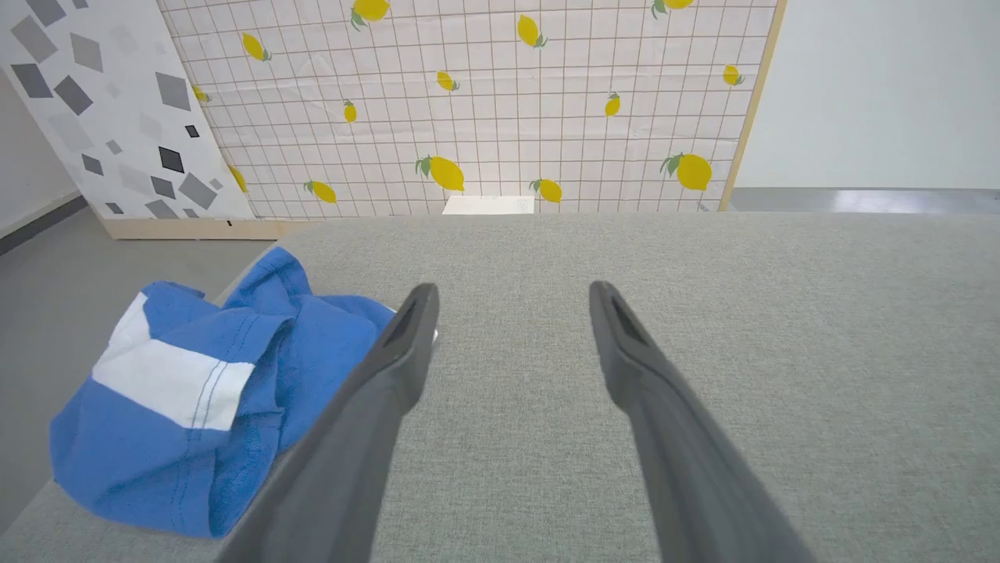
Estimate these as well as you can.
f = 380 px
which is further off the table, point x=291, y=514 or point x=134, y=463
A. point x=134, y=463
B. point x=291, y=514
B. point x=291, y=514
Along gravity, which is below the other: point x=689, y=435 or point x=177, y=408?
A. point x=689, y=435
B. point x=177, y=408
B. point x=177, y=408
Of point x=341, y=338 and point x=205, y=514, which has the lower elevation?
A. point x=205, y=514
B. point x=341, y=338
A. point x=205, y=514
